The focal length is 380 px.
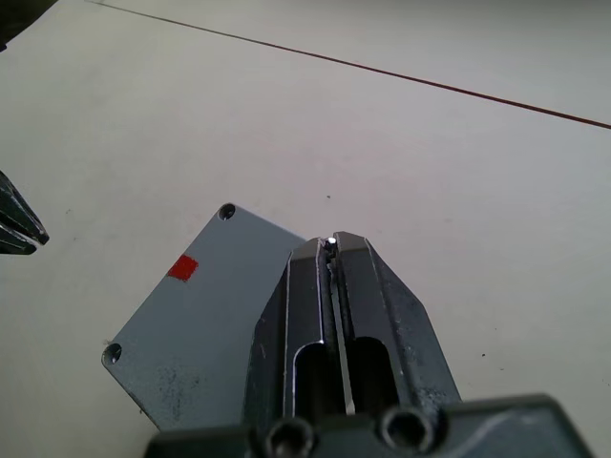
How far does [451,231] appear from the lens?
177 millimetres

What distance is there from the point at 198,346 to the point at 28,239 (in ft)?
0.317

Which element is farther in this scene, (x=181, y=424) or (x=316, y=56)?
(x=316, y=56)

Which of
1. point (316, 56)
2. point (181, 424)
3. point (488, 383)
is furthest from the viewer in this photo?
point (316, 56)

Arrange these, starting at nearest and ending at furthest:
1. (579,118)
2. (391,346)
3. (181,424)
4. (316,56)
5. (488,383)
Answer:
(391,346) < (181,424) < (488,383) < (579,118) < (316,56)

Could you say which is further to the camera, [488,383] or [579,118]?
[579,118]

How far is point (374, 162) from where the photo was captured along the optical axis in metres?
0.211

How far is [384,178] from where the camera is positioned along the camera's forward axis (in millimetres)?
203

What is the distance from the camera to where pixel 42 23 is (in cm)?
49.1

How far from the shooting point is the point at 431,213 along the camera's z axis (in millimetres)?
185

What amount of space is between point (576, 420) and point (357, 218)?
0.118 metres

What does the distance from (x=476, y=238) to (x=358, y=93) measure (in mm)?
129

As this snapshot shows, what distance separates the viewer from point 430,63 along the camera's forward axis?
24.7 cm

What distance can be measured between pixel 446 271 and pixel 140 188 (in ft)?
0.660

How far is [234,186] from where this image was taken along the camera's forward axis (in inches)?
8.90

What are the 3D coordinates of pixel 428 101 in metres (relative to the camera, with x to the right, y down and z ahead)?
(0.075, -0.078, 0.228)

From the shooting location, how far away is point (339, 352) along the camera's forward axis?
68 mm

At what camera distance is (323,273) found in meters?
0.087

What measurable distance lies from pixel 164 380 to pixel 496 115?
0.210 meters

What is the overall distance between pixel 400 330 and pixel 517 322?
110 millimetres

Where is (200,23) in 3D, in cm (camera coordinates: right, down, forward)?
(-10.6, -20.4, 36.9)

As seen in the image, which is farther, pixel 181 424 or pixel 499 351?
pixel 499 351

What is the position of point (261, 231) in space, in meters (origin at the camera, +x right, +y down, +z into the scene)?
(-0.016, 0.001, 0.133)
